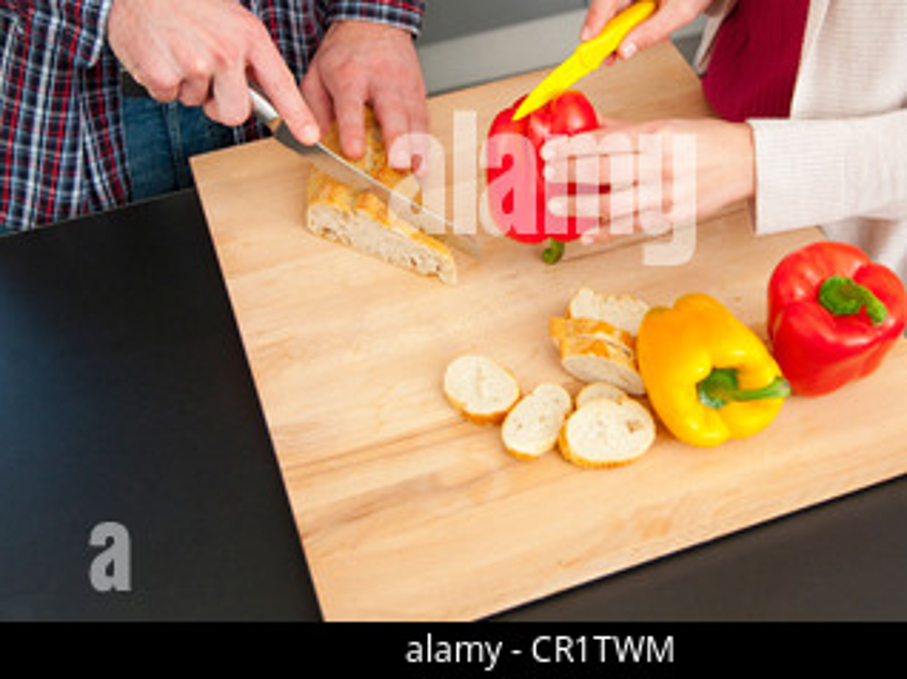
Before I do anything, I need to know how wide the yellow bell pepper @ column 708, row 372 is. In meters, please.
0.095
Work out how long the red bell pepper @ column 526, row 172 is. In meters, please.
0.091
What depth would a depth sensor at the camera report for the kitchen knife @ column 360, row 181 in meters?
1.103
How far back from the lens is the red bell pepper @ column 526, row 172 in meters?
1.076
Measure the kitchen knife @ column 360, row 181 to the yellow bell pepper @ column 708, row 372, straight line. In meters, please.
0.284
